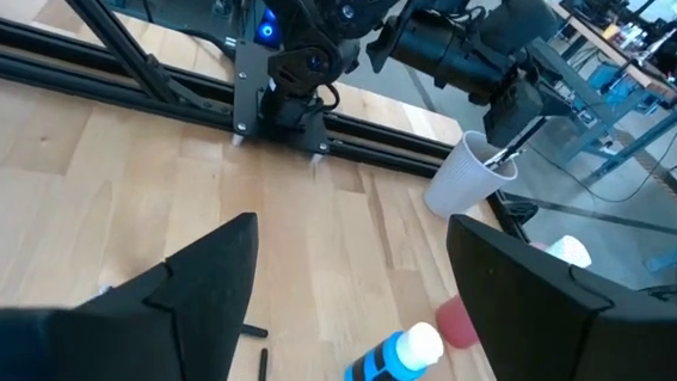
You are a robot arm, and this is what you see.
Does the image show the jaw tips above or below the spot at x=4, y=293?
above
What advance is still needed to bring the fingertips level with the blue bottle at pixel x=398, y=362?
11.5 centimeters
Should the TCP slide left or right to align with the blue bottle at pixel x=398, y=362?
right
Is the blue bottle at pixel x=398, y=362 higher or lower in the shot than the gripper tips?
lower
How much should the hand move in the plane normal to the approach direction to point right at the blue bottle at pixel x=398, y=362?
right: 4.5 centimeters, down: 17.5 centimeters
